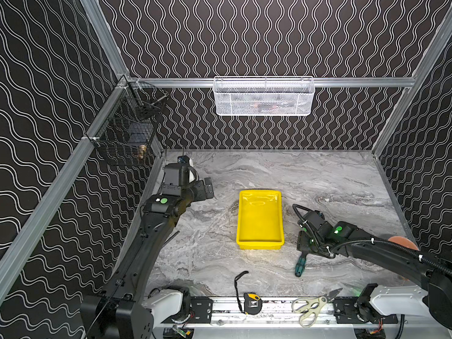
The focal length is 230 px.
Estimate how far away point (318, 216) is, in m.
0.67
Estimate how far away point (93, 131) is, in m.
0.74
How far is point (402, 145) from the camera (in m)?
1.05
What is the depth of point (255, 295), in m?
0.77
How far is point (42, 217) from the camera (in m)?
0.54
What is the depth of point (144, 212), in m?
0.52
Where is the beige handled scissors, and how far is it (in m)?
(308, 308), 0.763 m
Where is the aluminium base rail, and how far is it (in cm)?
(314, 311), 75.5 cm
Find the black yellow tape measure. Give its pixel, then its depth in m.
(253, 302), 0.748 m
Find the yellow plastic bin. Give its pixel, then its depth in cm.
(260, 223), 97.1 cm
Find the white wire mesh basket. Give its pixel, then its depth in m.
(254, 92), 0.606 m
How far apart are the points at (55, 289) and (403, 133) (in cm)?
139.3
